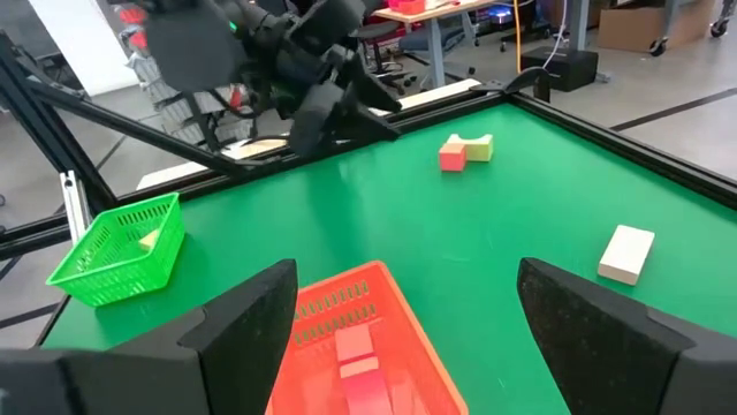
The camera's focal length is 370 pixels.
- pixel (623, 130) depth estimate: 1924 mm
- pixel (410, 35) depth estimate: 2872 mm
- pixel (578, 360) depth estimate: 79 mm
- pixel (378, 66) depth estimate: 3294 mm
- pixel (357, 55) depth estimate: 379 mm
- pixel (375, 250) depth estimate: 416 mm
